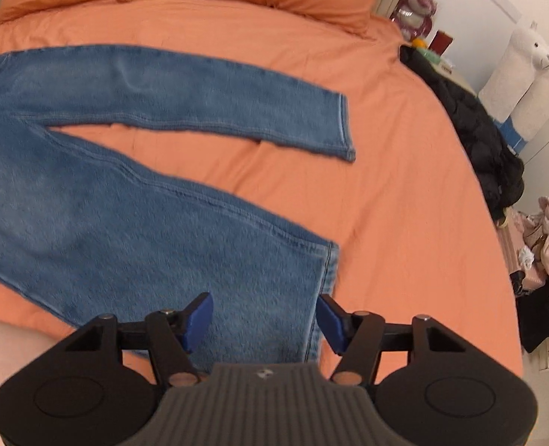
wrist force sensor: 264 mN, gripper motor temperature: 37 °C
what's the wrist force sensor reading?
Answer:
264 mN
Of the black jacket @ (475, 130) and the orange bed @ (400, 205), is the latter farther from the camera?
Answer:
No.
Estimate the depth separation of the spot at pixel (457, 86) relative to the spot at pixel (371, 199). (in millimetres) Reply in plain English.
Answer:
It's 512 millimeters farther away.
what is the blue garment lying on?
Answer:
an orange sheet
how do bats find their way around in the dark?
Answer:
most bats use echolocation, making calls and listening for the echoes.
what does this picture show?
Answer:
a dark blue long-sleeved garment lies spread on an orange sheet, with black gripper fingers at the bottom and a black bundle of fabric and other items off to the right.
